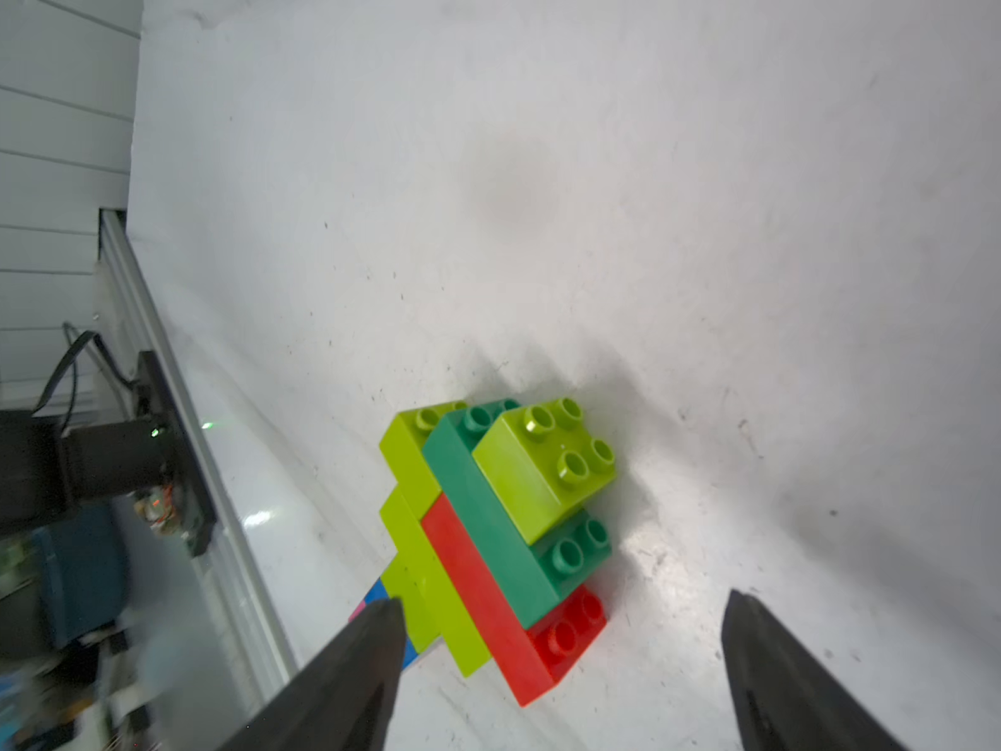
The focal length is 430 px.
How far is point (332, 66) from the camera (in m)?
0.205
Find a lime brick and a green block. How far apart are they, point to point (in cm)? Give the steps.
Lime brick: at (427, 572), depth ≈ 15.0 cm
Green block: at (541, 459), depth ≈ 12.1 cm
Offset in the image plane ≈ 5.9 cm
Depth offset = 15.0 - 12.1 = 2.9 cm
Distance = sqrt(offset in the image plane^2 + depth offset^2) = sqrt(5.9^2 + 2.9^2) = 6.6 cm
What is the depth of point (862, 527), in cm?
10.1
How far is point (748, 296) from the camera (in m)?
0.110
